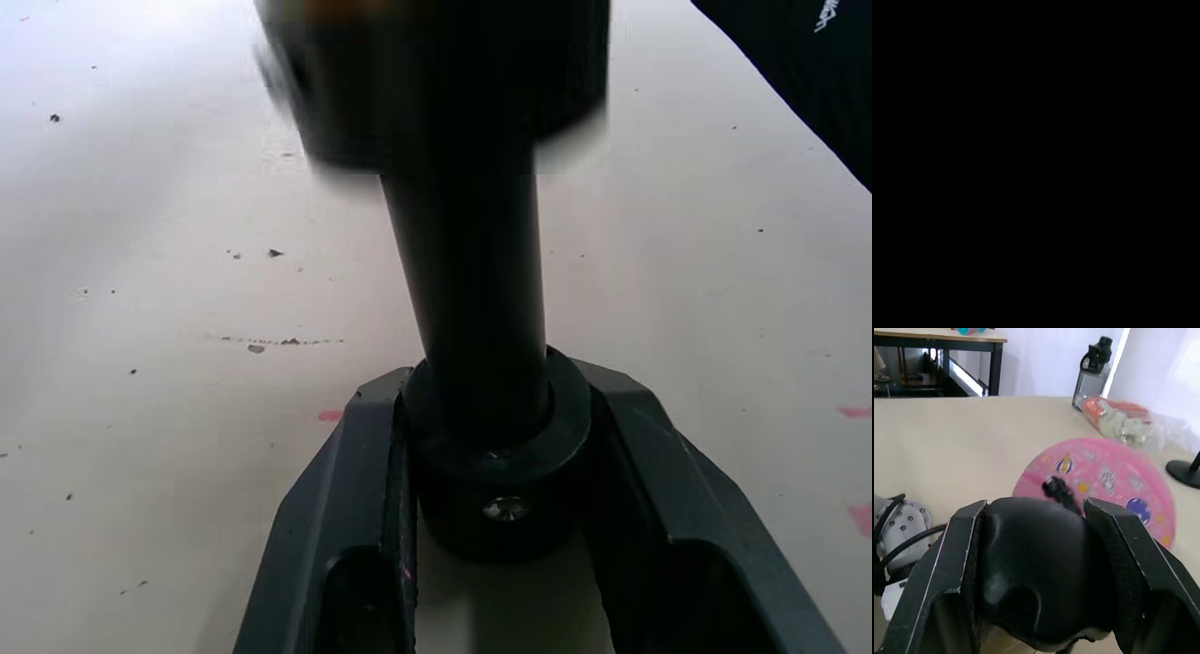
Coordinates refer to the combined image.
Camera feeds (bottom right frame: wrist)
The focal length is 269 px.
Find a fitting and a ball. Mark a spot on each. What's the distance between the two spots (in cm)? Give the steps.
Fitting: pixel (1057, 488), depth ≈ 22.9 cm
Ball: pixel (1104, 481), depth ≈ 24.9 cm
Gap in the image plane ≈ 4.8 cm
Depth gap = 24.9 − 22.9 = 2.0 cm
Total distance = √(gap in the image plane² + depth gap²) = √(4.8² + 2.0²) = 5.2 cm
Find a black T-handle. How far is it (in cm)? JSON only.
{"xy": [1037, 566], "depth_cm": 6.8}
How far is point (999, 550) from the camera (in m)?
0.072
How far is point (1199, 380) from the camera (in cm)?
71.7
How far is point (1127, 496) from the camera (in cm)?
24.5
